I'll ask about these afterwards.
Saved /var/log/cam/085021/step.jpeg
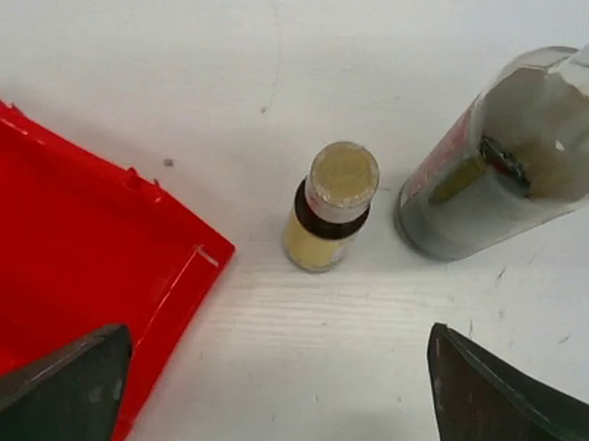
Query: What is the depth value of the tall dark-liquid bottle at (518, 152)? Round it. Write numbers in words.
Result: Twenty-one centimetres.
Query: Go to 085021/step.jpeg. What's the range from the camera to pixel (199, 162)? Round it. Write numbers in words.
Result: Thirty-eight centimetres.
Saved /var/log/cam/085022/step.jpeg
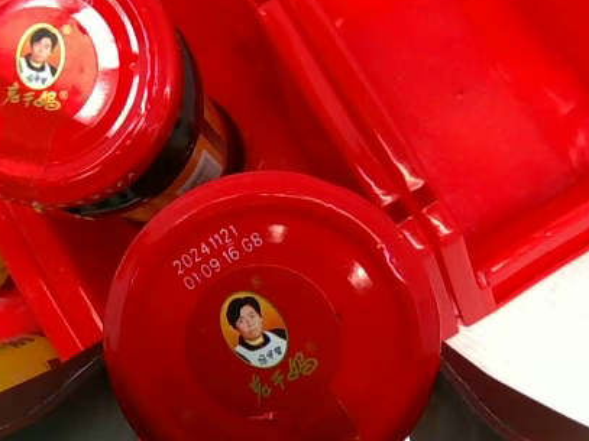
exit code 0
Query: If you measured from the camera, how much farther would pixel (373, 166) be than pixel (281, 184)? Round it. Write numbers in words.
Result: Eight centimetres.
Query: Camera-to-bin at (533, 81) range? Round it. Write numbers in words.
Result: Twenty-seven centimetres.
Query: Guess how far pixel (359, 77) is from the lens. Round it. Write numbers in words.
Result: Twenty centimetres.
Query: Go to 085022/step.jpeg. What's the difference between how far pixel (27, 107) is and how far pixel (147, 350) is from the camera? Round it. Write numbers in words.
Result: Three centimetres.
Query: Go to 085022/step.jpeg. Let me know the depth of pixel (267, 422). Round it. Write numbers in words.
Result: Eleven centimetres.
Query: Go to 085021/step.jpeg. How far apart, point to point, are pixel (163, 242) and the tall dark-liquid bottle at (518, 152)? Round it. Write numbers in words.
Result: Twenty-three centimetres.
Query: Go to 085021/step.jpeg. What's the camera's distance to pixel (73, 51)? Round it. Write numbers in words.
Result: Forty centimetres.
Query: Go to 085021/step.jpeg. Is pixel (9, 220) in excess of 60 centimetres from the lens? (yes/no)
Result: No.
